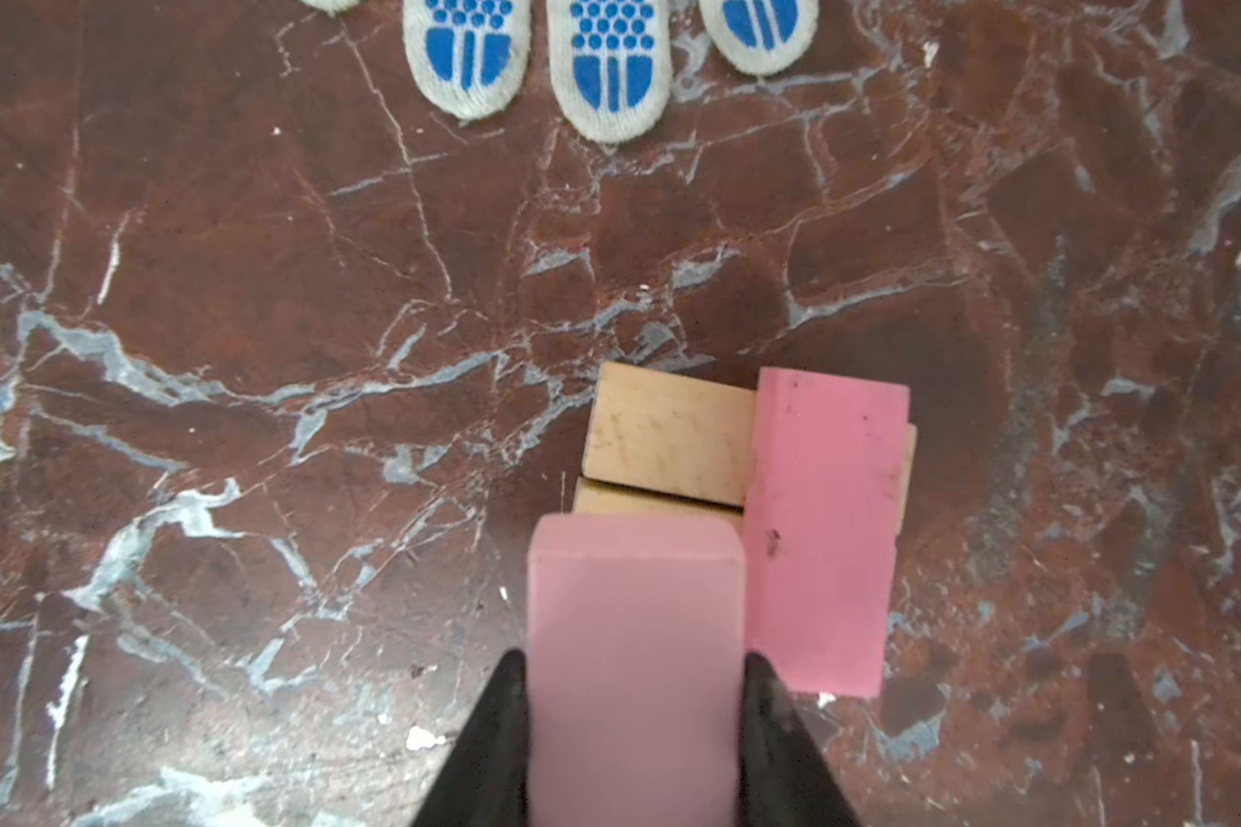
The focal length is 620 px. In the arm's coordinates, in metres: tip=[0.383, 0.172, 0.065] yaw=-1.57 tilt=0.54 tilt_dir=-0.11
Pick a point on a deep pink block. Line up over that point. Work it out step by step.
Deep pink block: at (824, 525)
Where the gripper would land: (618, 681)
Error right in the image ≈ 0.044 m
Error up in the image ≈ 0.014 m
Image right, in the arm's axes = (cos(yaw), sin(yaw)) = (cos(-1.57), sin(-1.57)) = (0.001, -1.000)
Image up, in the arm's axes = (-sin(yaw), cos(yaw)) = (1.000, 0.001)
Move = error right × image right + error up × image up = 0.044 × (0.001, -1.000) + 0.014 × (1.000, 0.001) = (0.014, -0.044) m
Goal = tip + move = (0.383, 0.172) + (0.014, -0.044) = (0.397, 0.128) m
Distance to move = √(0.014² + (-0.044)²) = 0.046 m
Lined up before moving (within 0.02 m)? 0.046 ≥ 0.02, so no
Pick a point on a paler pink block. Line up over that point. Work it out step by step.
Paler pink block: at (635, 608)
Where the gripper would land: (618, 681)
Error right in the image ≈ 0.001 m
Error up in the image ≈ 0.015 m
Image right, in the arm's axes = (cos(yaw), sin(yaw)) = (cos(-1.57), sin(-1.57)) = (0.001, -1.000)
Image up, in the arm's axes = (-sin(yaw), cos(yaw)) = (1.000, 0.001)
Move = error right × image right + error up × image up = 0.001 × (0.001, -1.000) + 0.015 × (1.000, 0.001) = (0.015, -0.001) m
Goal = tip + move = (0.383, 0.172) + (0.015, -0.001) = (0.398, 0.171) m
Distance to move = √(0.015² + (-0.001)²) = 0.015 m
Lined up before moving (within 0.02 m)? 0.015 < 0.02, so yes
